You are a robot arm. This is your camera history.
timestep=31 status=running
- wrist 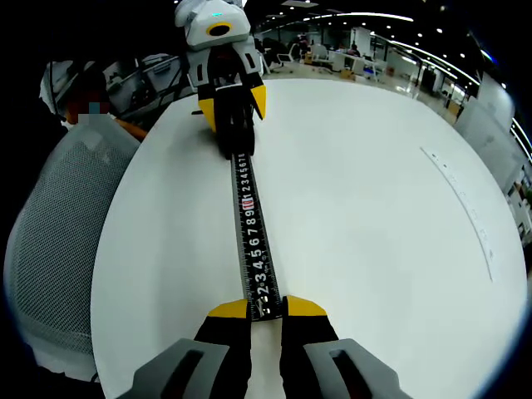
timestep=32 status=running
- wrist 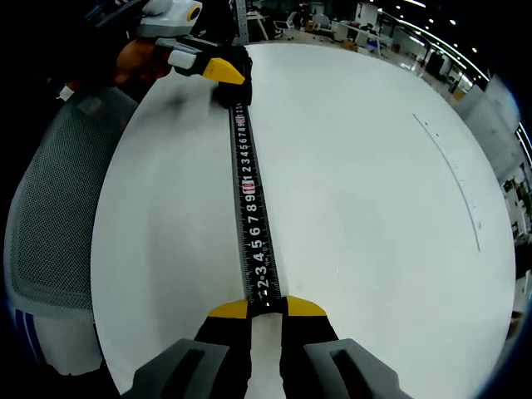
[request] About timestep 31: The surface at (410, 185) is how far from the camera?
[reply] around 0.187 metres
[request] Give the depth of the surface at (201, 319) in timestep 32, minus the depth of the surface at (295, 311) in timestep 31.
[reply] 0.034 metres
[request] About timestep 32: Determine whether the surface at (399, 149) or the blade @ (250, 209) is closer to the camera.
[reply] the blade @ (250, 209)
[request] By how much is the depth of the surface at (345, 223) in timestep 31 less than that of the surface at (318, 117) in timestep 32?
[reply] 0.041 metres
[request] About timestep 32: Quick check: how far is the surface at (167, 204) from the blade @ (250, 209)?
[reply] around 0.092 metres
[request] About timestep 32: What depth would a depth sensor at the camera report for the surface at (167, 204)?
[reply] around 0.158 metres
